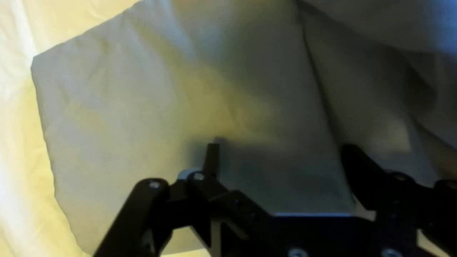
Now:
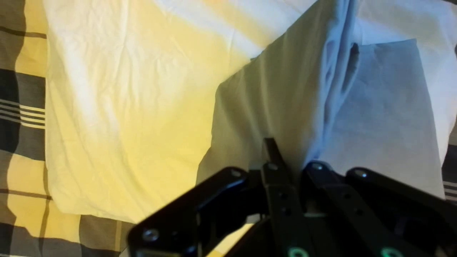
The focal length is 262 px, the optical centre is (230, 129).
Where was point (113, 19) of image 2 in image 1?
[10, 45]
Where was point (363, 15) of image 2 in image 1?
out of view
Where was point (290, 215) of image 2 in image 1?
on the gripper
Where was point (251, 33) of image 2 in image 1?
out of view
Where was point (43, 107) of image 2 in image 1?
out of view
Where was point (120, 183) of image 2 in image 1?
out of view
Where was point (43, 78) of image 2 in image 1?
out of view
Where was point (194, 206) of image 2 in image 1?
on the gripper
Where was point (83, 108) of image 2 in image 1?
[10, 213]
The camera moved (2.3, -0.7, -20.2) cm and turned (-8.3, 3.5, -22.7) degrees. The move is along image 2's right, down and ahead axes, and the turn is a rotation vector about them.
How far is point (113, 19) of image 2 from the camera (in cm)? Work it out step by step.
Same point in image 1: (10, 45)
Lens distortion: small
Corrected for the turn = (10, 45) rotated by (8.3, -3.5, 22.7) degrees = (26, -100)
Disparity in y = -100 - 19 = -119 px
Pixels from centre = -100 - 129 = -229 px
Depth = (focal length * move down - pixels from centre * move ahead) / disparity = (262 * (-0.7) - (-229) * (-20.2)) / (-119) = (-183.4 - 4625.8) / (-119) = -4809.2 / (-119) = 40.4 cm
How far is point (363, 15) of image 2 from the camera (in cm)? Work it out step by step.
Same point in image 1: out of view, so can't triangulate
Estimated depth: about 37.5 cm
